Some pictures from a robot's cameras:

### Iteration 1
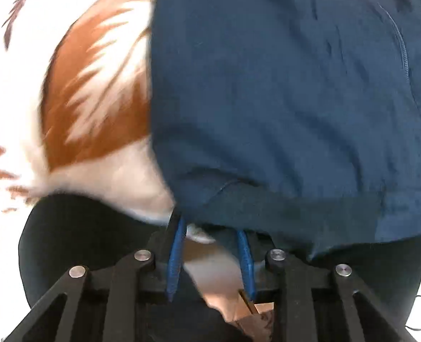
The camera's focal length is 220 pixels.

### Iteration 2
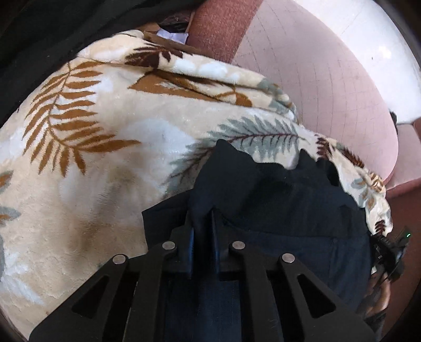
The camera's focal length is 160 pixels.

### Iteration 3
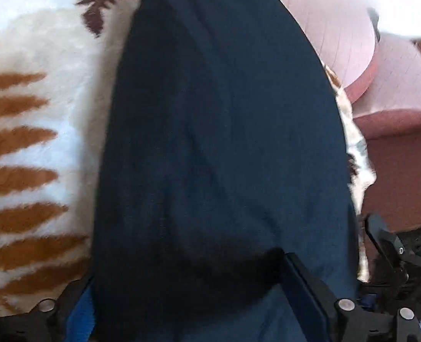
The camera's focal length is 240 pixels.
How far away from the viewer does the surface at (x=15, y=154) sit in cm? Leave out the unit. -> 7.9
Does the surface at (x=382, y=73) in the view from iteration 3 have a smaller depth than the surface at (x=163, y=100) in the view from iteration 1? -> No
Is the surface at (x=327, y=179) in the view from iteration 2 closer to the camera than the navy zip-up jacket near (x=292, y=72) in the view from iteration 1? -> No
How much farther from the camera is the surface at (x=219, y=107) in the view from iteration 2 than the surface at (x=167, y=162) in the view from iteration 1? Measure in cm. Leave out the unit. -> 3.3
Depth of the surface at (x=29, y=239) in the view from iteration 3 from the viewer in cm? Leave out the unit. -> 7.8
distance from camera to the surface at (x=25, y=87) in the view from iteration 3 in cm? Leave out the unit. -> 8.5
